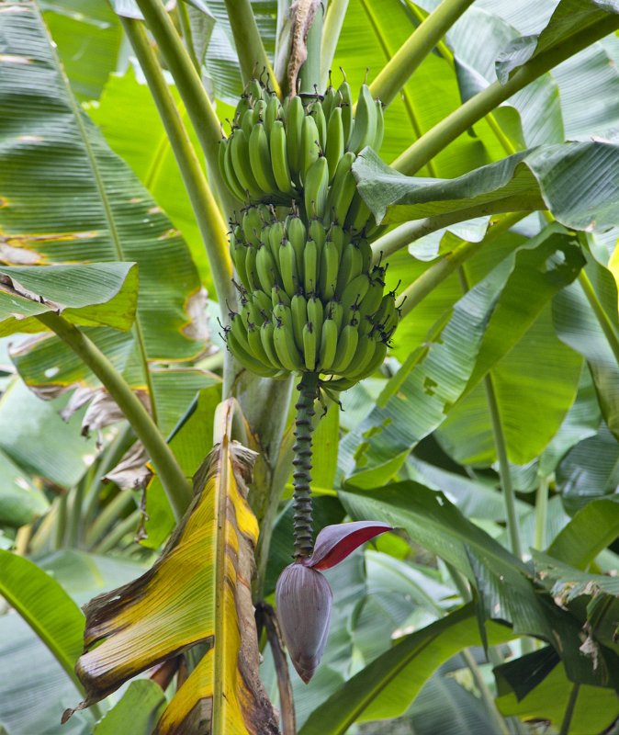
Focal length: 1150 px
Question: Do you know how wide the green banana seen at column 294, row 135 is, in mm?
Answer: 27

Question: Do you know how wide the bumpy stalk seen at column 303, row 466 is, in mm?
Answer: 31

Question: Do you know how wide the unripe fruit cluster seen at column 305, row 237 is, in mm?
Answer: 247

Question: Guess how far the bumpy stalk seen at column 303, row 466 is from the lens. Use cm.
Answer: 186.7

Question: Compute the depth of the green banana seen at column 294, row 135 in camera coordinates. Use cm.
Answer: 200.3

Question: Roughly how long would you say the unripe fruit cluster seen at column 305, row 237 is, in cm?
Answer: 49.8

